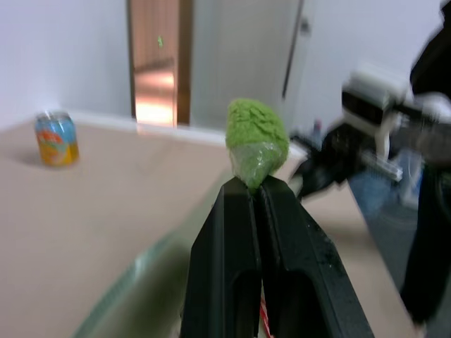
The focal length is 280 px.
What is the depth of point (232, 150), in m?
0.095
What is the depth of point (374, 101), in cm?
22.7
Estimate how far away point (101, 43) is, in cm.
89.7
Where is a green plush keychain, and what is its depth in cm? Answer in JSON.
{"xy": [256, 136], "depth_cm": 8.9}
